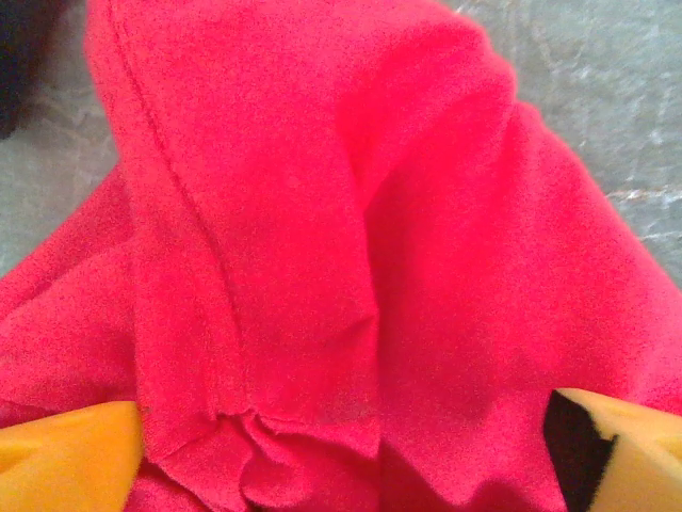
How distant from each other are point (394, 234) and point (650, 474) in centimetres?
6.1

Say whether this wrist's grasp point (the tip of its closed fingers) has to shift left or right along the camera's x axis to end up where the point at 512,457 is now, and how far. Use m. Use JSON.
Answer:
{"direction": "right", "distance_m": 0.043}

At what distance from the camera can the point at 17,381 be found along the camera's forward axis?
9.5cm

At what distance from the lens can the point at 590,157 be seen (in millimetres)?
116

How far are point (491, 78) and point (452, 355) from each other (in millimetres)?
62

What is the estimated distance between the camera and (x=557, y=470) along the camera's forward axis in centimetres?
8.9

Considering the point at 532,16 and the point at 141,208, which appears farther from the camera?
the point at 532,16

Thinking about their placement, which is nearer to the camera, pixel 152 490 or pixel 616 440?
pixel 616 440

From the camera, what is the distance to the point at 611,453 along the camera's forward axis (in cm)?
7.2

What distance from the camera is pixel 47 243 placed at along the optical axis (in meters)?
0.106

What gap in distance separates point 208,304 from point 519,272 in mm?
71

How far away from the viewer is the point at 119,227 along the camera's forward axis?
104mm

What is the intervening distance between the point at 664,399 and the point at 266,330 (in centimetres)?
10.2

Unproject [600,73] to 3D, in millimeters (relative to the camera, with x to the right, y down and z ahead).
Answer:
(73, -50, 114)

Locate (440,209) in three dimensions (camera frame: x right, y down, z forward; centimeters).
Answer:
(2.3, -1.1, 9.4)

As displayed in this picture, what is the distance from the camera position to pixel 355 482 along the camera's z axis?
0.102m

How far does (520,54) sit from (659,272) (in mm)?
65

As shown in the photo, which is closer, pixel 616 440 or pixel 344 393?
pixel 616 440

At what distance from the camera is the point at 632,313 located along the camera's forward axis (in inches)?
3.82

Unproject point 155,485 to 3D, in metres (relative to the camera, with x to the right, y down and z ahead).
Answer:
(-0.043, 0.055, 0.099)

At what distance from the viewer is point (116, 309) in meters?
0.096

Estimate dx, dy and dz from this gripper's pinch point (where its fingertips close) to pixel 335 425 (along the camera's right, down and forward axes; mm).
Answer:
(-1, 5, 6)

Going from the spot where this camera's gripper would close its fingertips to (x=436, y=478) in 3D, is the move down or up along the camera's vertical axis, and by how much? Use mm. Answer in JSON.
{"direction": "down", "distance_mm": 20}

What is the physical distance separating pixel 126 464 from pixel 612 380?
11.2 cm

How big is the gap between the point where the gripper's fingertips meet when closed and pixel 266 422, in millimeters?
18
